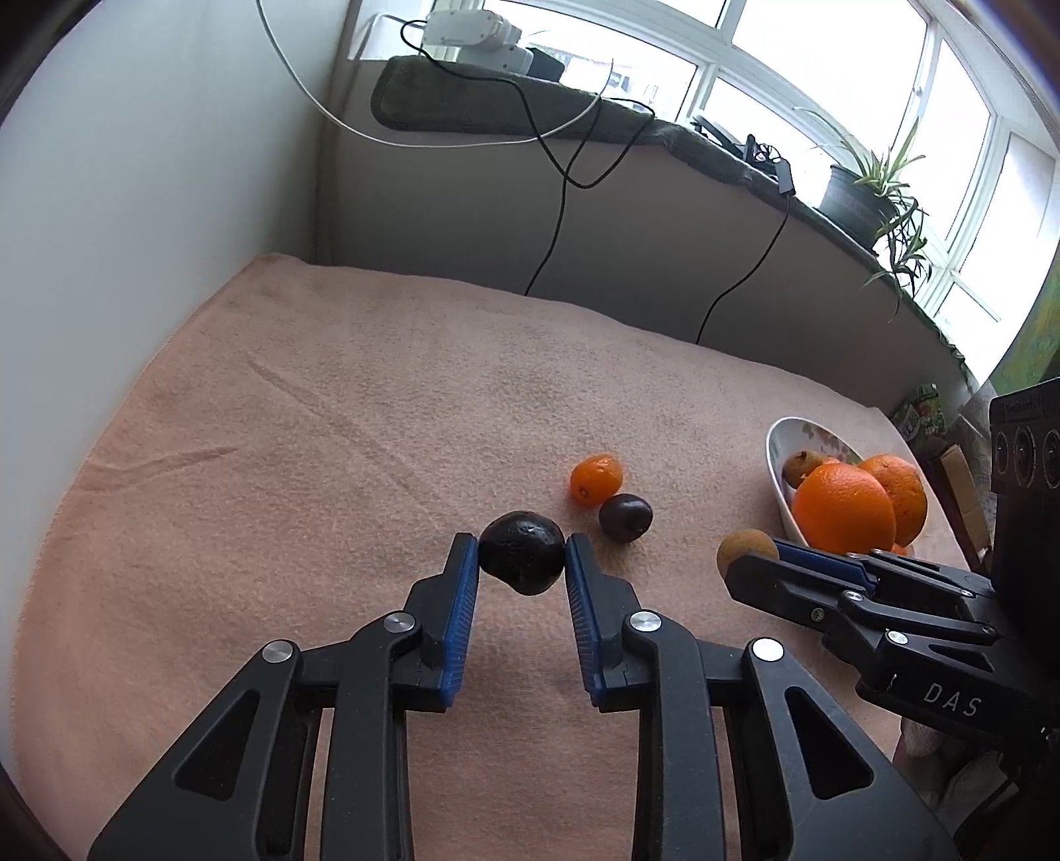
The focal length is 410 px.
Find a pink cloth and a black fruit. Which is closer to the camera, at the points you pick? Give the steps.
Pink cloth: pixel (296, 461), depth ≈ 16.6 cm
Black fruit: pixel (521, 548), depth ≈ 11.8 cm
Comparison: 11.8 < 16.6
Answer: black fruit
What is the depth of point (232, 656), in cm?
10.2
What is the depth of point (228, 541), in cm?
13.0
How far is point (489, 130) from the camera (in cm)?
32.1
